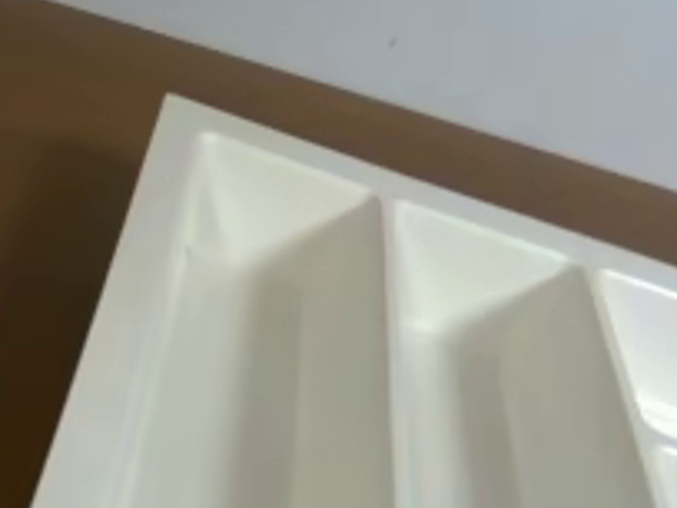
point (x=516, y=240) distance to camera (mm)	430
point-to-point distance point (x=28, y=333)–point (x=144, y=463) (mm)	65
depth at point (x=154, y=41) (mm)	591
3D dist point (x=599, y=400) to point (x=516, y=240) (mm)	72
